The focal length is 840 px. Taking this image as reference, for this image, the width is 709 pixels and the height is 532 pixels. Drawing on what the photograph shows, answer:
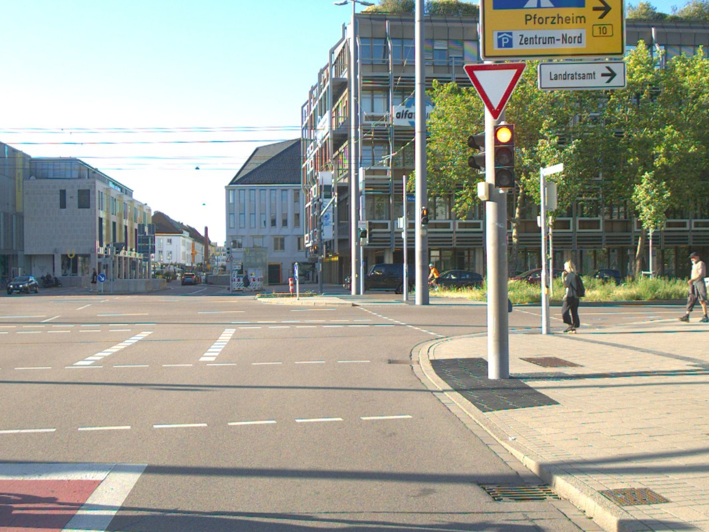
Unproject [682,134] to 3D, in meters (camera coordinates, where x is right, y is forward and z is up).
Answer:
(22.29, 57.87, 8.49)

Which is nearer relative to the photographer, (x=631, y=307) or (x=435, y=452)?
(x=435, y=452)

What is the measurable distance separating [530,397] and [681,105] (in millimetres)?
53637

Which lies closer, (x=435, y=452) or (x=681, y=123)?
(x=435, y=452)

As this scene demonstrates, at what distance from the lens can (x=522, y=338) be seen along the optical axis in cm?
1750

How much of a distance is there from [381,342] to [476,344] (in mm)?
1904

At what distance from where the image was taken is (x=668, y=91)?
59.5 meters

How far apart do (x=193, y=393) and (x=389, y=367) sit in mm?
3703

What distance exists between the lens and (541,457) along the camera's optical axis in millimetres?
6728

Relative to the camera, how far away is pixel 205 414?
337 inches

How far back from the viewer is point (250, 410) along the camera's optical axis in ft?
29.0

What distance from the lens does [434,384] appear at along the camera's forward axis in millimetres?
11042

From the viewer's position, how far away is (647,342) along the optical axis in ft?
52.0

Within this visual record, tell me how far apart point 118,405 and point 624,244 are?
6973 centimetres

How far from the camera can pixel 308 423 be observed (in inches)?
319

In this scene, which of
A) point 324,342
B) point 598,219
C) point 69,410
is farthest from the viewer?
point 598,219

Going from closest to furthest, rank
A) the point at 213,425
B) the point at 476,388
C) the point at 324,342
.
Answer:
1. the point at 213,425
2. the point at 476,388
3. the point at 324,342

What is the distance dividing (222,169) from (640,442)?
31360 millimetres

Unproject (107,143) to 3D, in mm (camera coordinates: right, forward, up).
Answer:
(-10713, 35875, 5042)

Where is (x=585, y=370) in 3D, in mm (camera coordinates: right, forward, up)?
(3273, 11976, -1413)

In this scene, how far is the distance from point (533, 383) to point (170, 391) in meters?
4.56

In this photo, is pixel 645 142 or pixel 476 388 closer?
pixel 476 388

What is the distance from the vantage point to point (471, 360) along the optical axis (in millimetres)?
13455
